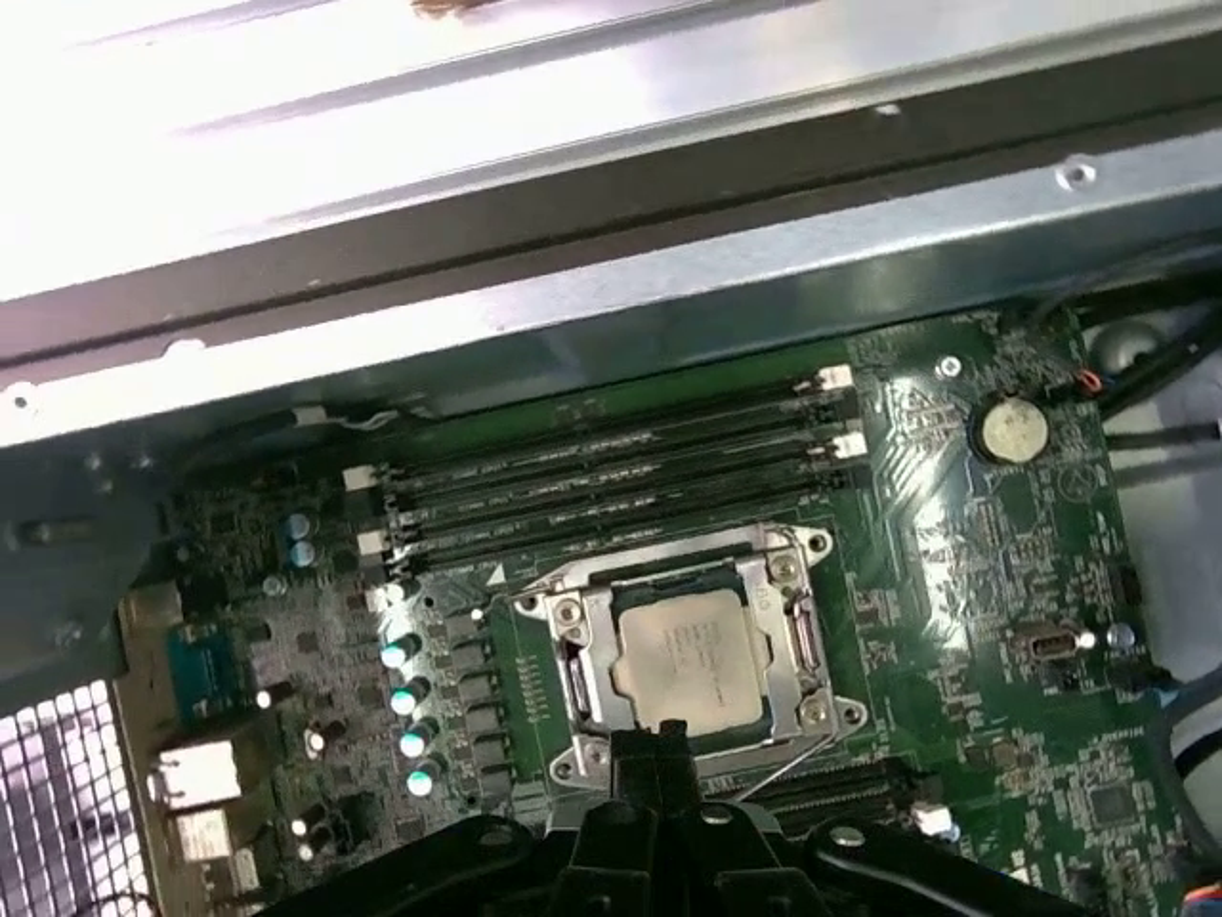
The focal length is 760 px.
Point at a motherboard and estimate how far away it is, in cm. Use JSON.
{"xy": [842, 553], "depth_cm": 24.1}
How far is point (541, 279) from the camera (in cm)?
9.5
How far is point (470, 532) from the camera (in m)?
0.244
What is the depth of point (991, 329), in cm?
23.9
